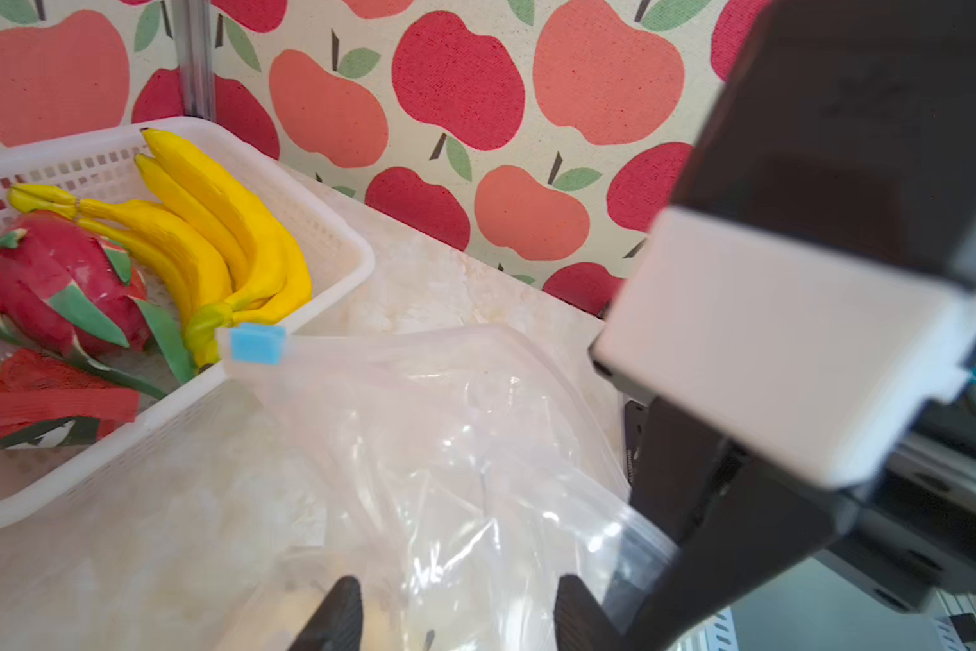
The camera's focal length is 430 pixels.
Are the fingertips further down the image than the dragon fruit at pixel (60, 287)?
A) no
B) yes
B
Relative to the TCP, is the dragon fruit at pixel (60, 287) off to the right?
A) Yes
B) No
B
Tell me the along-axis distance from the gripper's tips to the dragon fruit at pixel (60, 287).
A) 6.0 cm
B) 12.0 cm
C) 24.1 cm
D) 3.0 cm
C
